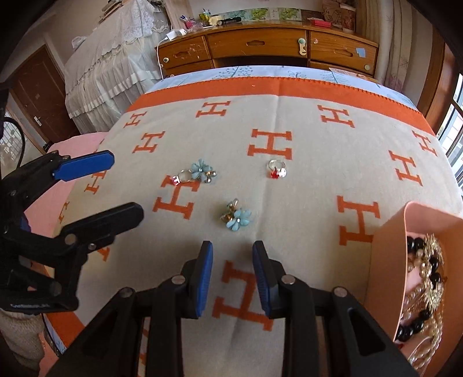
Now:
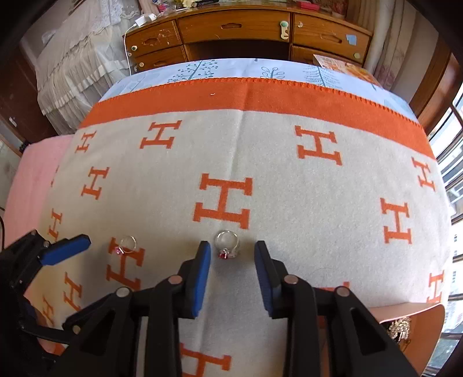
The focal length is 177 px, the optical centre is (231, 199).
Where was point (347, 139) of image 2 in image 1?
[357, 114]
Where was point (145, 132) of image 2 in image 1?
[200, 108]
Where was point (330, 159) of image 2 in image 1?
[345, 124]
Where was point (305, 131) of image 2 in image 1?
[325, 108]
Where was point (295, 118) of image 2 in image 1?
[317, 100]
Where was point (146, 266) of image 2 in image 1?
[202, 190]
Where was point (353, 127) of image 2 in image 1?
[361, 107]
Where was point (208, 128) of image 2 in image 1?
[253, 105]
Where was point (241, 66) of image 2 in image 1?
[271, 70]
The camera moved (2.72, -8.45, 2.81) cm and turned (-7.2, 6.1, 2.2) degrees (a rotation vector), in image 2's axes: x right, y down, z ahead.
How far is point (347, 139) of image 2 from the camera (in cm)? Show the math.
Same point in image 1: (357, 114)
Lens distortion: too large to triangulate
Estimated depth ≈ 15.5 cm
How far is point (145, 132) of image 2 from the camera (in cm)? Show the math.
Same point in image 1: (200, 108)
Lens distortion: too large to triangulate
Estimated depth ≈ 19.0 cm
